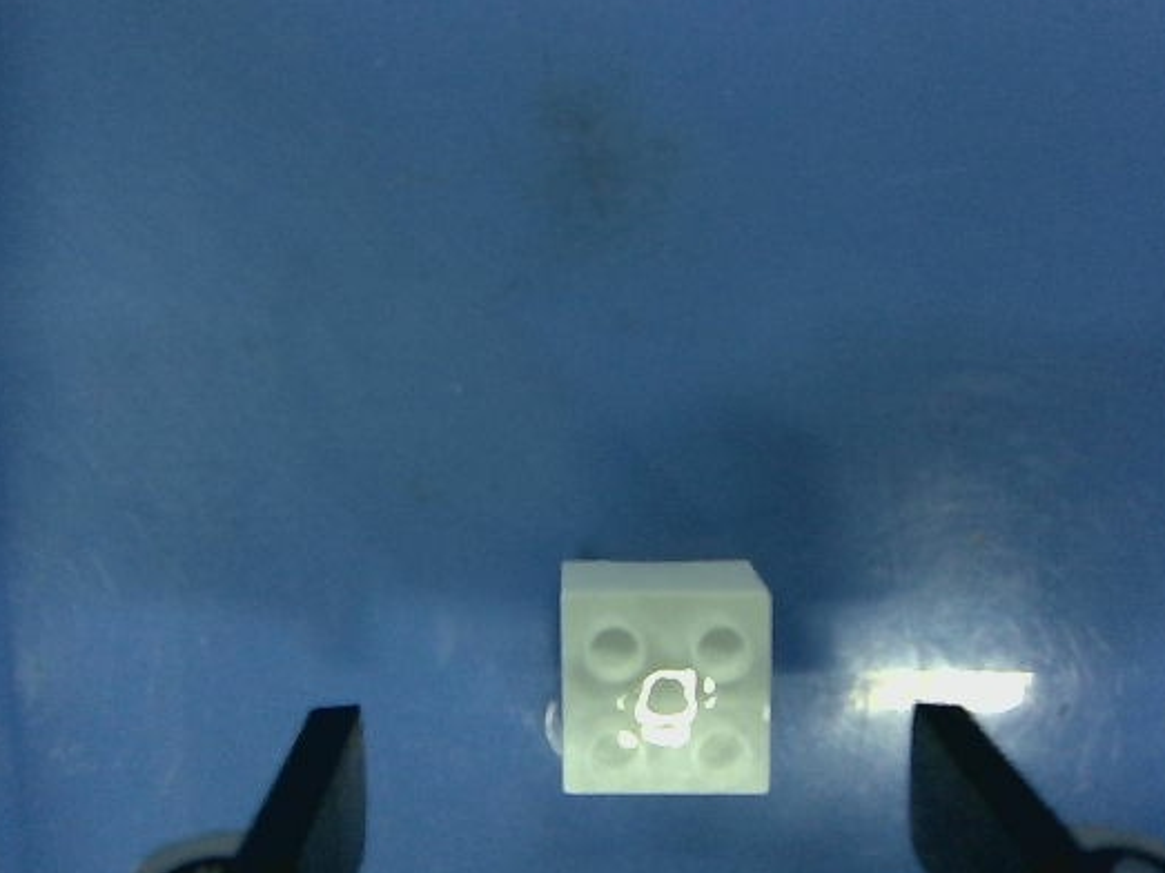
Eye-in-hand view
Grasp planning: width of the block at pixel (662, 635)? Give it in cm.
Approx. 3.4 centimetres

Compute the depth of the block at pixel (662, 635) in camera coordinates. Give it in cm.
Approx. 16.7 centimetres

